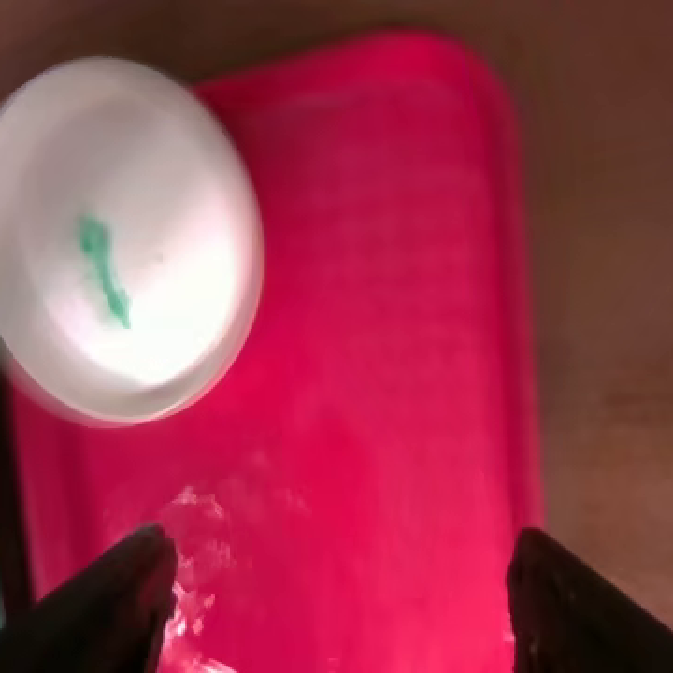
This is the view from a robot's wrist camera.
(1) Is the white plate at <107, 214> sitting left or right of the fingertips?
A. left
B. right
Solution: A. left
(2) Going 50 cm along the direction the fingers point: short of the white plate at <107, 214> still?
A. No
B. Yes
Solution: A. No
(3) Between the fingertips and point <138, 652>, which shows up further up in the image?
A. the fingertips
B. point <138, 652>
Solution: A. the fingertips
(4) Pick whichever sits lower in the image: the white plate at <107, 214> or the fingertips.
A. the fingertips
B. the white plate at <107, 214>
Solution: A. the fingertips
